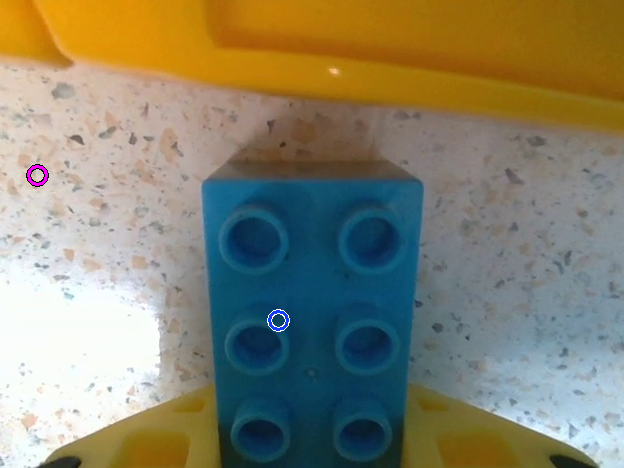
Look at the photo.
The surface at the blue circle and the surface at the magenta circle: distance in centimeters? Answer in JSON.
{"result_cm": 5.2}
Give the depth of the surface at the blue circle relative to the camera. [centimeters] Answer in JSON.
{"result_cm": 6.6}
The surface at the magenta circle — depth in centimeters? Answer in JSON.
{"result_cm": 7.9}
